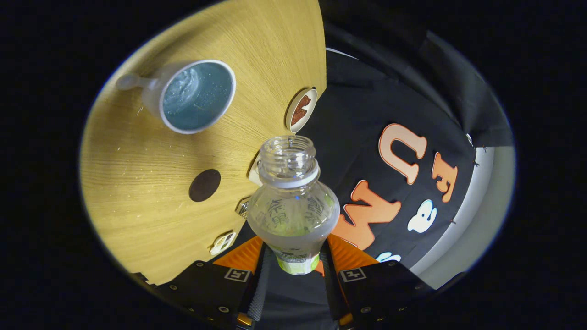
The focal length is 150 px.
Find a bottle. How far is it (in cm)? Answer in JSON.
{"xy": [293, 215], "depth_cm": 8.3}
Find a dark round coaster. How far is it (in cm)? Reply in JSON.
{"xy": [205, 185], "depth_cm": 33.1}
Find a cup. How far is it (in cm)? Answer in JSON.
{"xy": [195, 96], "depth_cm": 12.7}
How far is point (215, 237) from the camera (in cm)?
56.1
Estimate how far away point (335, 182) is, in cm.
68.5
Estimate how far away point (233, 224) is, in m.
0.70
